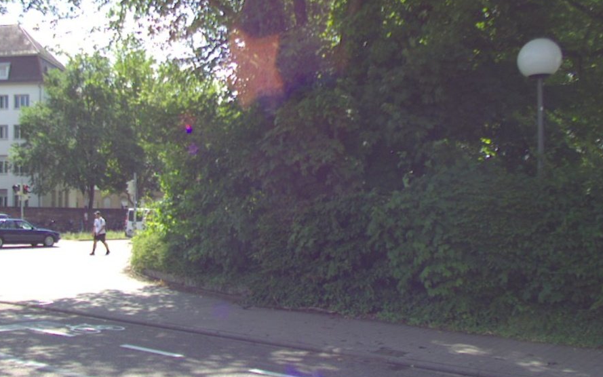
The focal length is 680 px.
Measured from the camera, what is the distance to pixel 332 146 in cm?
1107

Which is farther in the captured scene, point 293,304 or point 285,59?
point 285,59

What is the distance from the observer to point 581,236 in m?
8.89

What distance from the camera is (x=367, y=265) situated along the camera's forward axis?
1108cm

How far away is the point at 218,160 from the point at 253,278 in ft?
8.05

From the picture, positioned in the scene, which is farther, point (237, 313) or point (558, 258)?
point (237, 313)

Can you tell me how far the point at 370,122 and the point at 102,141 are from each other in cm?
5018

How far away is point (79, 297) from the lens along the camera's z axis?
40.9 feet

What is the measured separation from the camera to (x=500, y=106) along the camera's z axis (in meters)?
11.9

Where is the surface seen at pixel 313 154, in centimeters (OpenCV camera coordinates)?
(16, -54, 1133)

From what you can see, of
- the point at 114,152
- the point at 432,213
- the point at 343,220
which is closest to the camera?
the point at 432,213

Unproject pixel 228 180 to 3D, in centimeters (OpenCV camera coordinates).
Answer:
(-138, -15, 1256)

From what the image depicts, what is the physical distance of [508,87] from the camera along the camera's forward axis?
11.6 m

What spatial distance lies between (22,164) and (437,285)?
54.5m

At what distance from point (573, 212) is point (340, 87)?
5288 millimetres

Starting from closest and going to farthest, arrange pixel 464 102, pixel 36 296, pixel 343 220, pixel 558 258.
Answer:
pixel 558 258 → pixel 343 220 → pixel 464 102 → pixel 36 296

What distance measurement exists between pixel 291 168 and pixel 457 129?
376cm

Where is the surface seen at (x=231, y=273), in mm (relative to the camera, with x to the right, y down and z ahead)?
(-1384, 1621, 13168)

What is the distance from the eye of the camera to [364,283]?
1060 cm

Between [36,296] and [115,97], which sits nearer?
[36,296]

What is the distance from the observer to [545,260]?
30.1 ft

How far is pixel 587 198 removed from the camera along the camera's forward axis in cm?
886

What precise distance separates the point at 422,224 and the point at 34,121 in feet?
185
